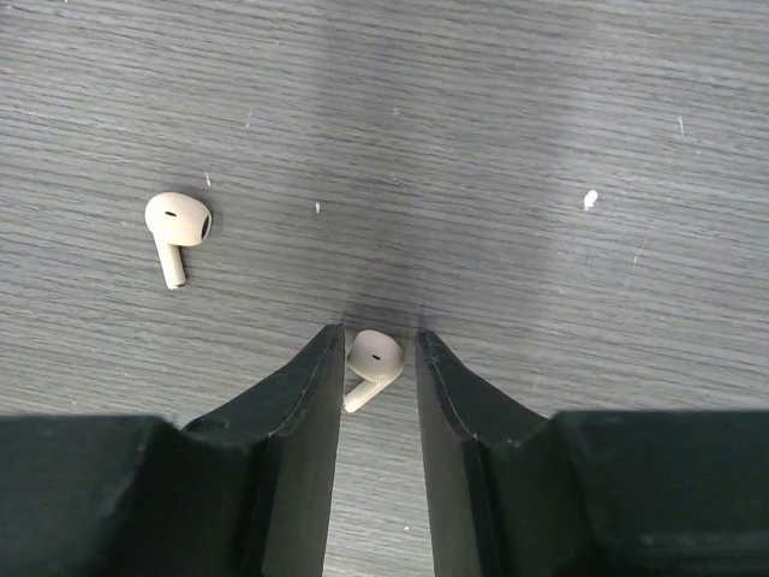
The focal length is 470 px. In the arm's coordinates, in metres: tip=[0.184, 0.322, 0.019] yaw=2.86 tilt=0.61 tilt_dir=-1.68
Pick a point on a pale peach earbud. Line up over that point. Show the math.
Pale peach earbud: pixel (374, 361)
Spot straight below the gripper: (377, 344)
Error right in the picture ≈ -0.001 m
Error up in the picture ≈ -0.004 m
Picture right, in the arm's axes = (cos(yaw), sin(yaw)) = (cos(2.86), sin(2.86)) = (-0.961, 0.278)
Picture up, in the arm's axes = (-sin(yaw), cos(yaw)) = (-0.278, -0.961)
Move = error right × picture right + error up × picture up = -0.001 × (-0.961, 0.278) + (-0.004) × (-0.278, -0.961) = (0.002, 0.004) m
Goal = tip + move = (0.184, 0.322) + (0.002, 0.004) = (0.186, 0.326) m
Distance to move = √(0.002² + 0.004²) = 0.004 m
Lined up before the move (within 0.02 m)? 0.004 < 0.02, so yes
